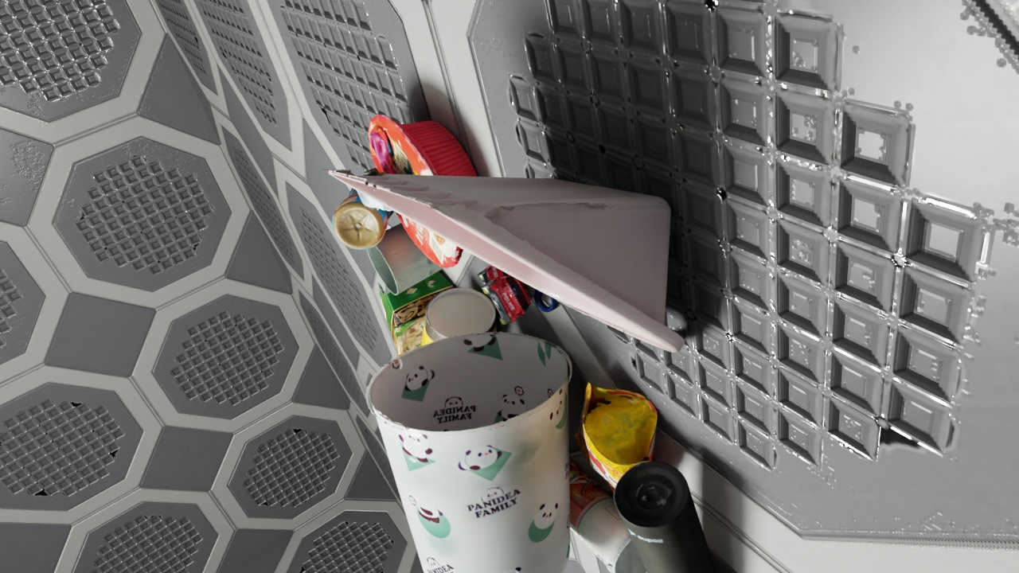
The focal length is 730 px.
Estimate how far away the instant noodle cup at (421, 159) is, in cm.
85.0
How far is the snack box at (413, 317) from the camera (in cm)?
110.4
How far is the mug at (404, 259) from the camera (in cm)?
99.5
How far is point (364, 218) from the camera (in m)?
0.943
